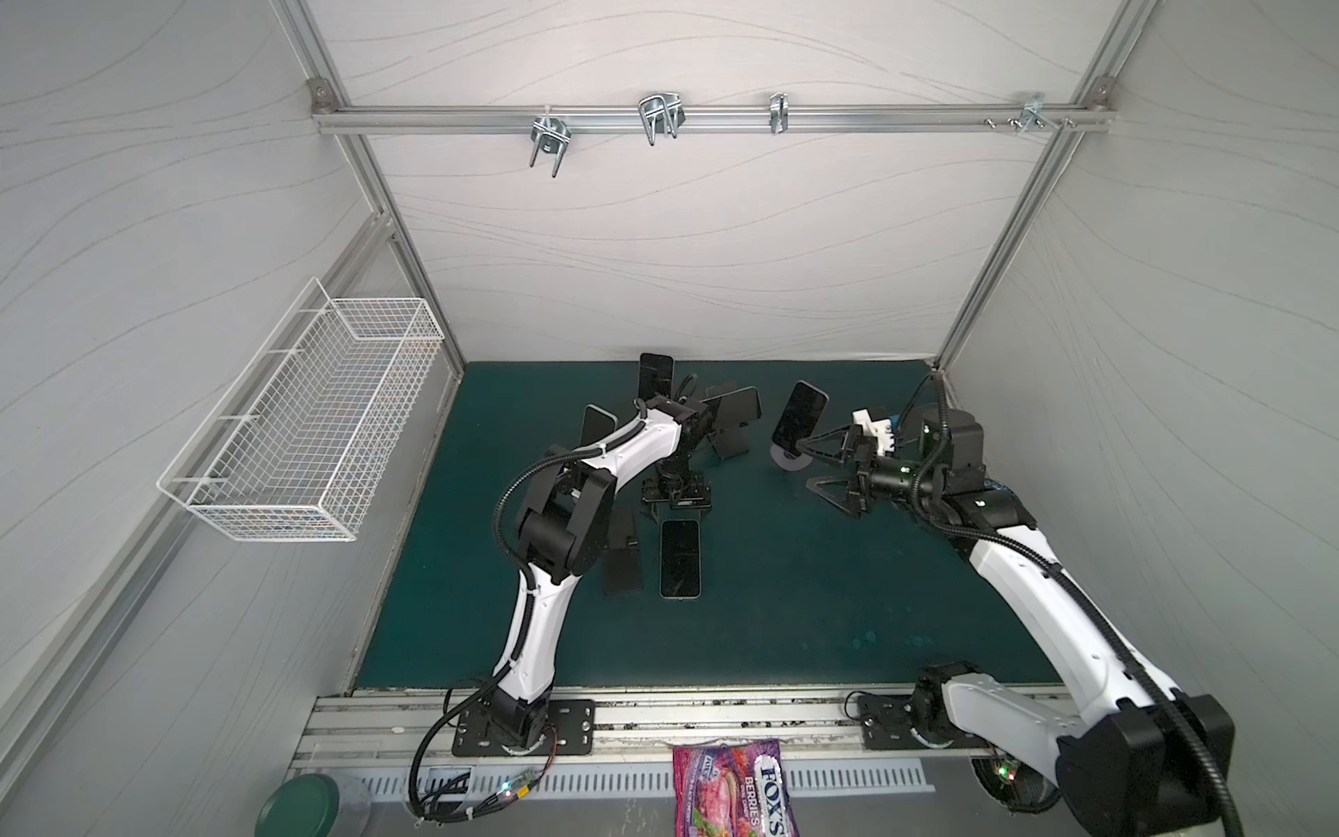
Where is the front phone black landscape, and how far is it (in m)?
(683, 566), 0.900 m
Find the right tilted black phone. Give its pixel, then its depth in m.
(805, 398), 0.976 m
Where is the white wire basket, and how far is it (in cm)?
(307, 431), 70.5 cm
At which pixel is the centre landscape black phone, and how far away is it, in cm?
(708, 415), 87.1 cm
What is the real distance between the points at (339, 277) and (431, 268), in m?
0.272
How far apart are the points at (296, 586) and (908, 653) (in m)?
0.943
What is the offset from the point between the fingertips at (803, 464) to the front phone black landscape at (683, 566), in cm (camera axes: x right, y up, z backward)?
-17.4, -19.5, -15.4
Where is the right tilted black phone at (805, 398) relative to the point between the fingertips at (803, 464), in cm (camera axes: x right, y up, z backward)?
5.9, 10.2, -23.1
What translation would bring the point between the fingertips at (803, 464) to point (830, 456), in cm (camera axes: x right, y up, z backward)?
1.7, 2.0, 8.3
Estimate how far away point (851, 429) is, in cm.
67.1
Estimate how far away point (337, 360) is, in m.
0.789
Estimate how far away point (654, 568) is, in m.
0.906
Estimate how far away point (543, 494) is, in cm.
58.0
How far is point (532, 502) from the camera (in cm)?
58.4
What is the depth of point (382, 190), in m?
0.913
